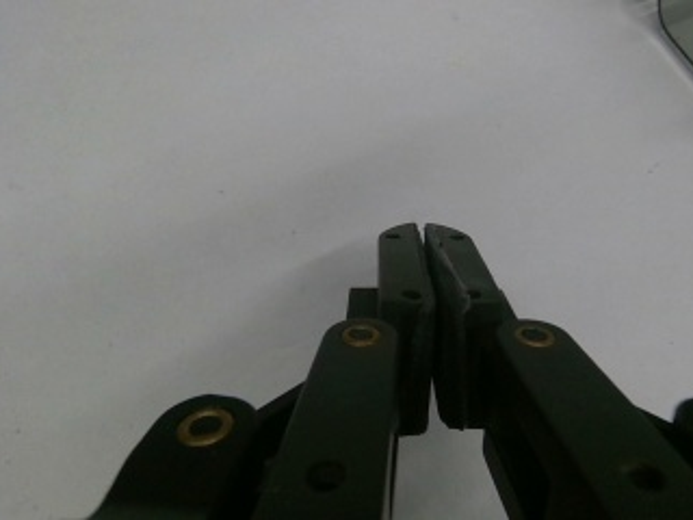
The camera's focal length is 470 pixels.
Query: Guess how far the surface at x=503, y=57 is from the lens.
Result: approx. 0.148 m
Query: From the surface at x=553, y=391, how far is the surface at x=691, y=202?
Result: approx. 0.108 m
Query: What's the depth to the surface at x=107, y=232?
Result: approx. 0.129 m
